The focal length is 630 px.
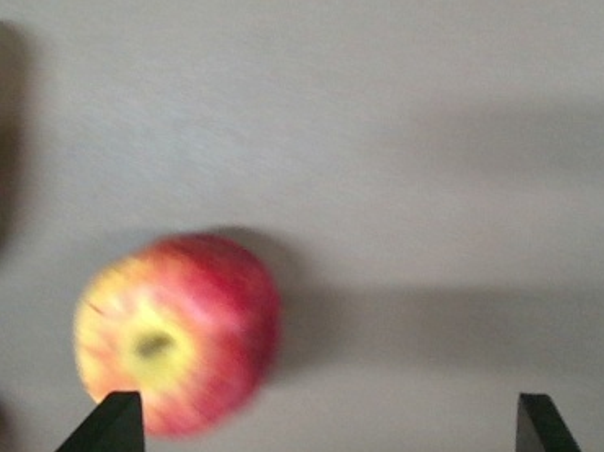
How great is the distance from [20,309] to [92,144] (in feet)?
0.266

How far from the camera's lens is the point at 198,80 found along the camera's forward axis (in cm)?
26.8

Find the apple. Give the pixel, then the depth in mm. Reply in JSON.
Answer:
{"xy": [178, 333], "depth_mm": 217}

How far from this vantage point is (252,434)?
0.284 metres

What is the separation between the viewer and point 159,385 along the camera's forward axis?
220 millimetres

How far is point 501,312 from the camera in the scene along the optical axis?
257 mm

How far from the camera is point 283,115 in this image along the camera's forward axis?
263 mm

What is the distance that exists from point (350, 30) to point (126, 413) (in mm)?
171

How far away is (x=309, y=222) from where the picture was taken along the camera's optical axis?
26.7cm

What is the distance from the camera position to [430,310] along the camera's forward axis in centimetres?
26.2

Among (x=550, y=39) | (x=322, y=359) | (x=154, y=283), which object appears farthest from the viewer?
(x=322, y=359)

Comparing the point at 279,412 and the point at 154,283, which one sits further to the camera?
the point at 279,412

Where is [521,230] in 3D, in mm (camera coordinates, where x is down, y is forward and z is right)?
(2, 251, 90)

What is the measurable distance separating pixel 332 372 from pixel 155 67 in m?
0.149

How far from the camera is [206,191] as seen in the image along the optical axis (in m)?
0.273

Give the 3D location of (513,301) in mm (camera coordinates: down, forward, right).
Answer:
(31, 255, 87)

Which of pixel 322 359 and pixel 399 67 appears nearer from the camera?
pixel 399 67
